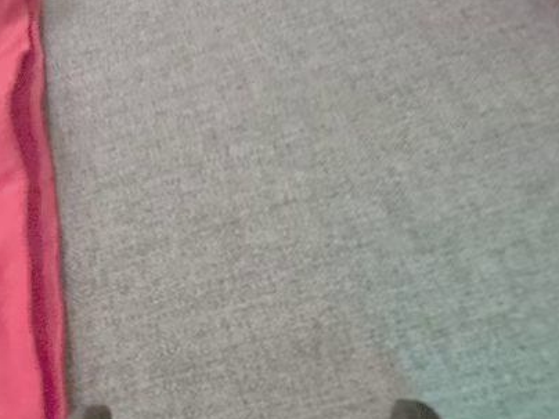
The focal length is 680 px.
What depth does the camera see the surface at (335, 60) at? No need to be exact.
15 cm, roughly.
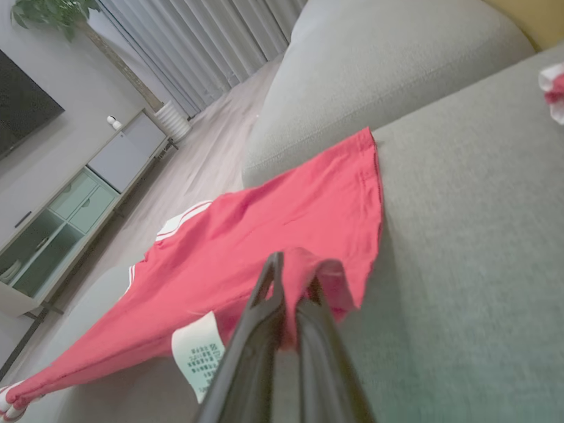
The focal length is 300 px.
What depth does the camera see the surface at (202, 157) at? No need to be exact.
237 cm, roughly.
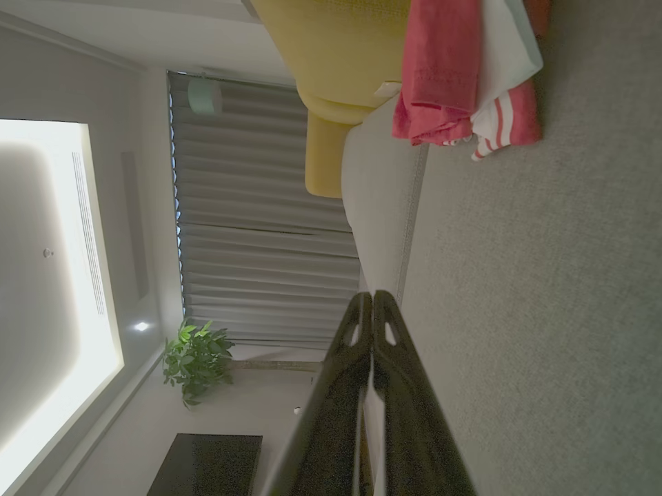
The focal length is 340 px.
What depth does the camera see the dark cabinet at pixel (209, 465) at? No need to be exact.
259 cm, roughly.
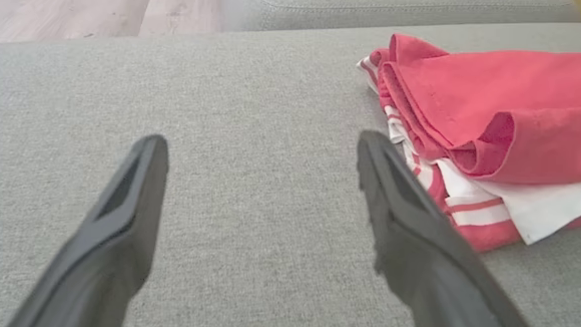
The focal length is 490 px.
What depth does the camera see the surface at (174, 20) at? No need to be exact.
155 cm, roughly.
